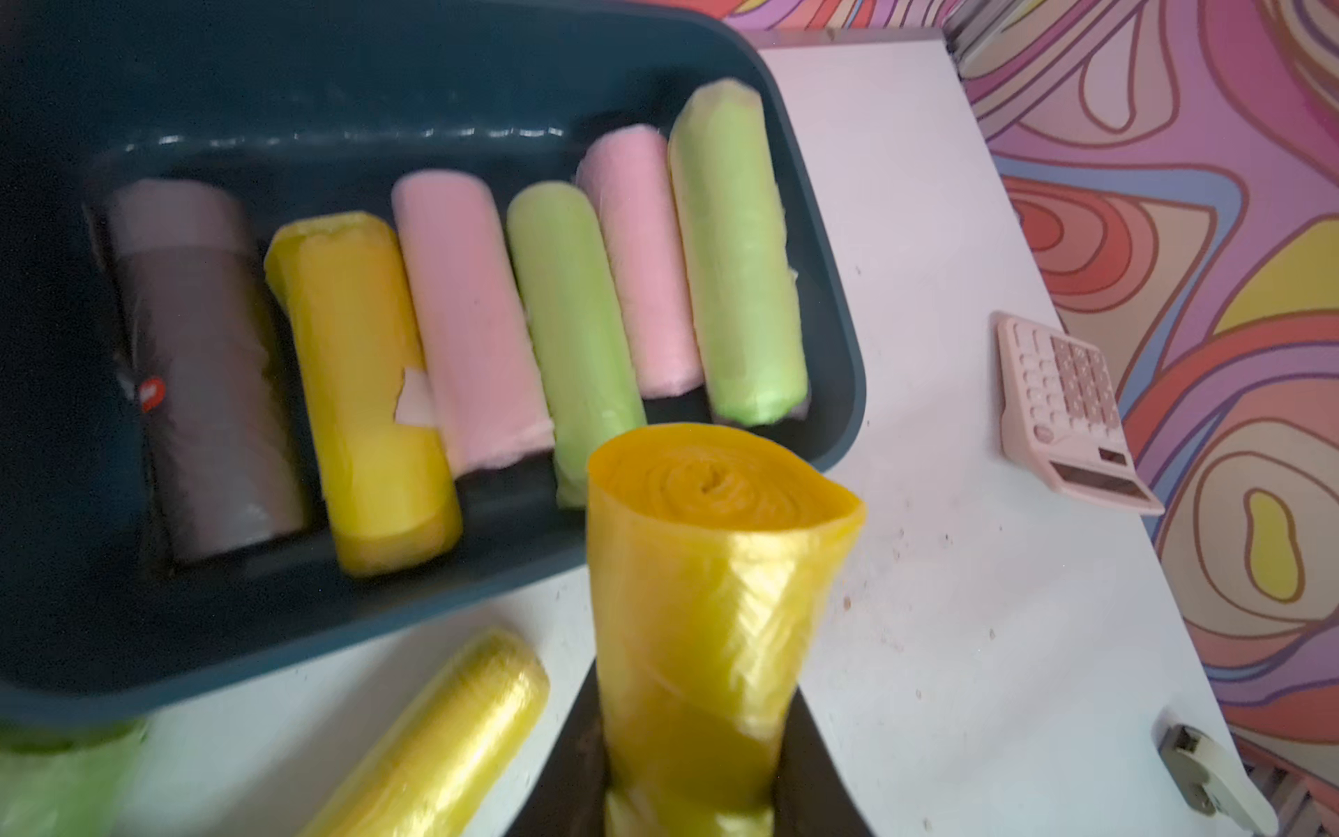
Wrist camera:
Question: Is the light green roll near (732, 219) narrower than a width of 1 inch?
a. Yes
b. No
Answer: b

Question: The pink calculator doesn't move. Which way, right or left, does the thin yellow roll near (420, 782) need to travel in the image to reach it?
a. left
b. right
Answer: b

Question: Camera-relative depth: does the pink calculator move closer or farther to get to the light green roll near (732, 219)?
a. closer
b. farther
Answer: a

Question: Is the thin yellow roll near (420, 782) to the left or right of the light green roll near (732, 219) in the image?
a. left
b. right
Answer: a

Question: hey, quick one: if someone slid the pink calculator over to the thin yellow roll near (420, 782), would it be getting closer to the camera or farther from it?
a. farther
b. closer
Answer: b

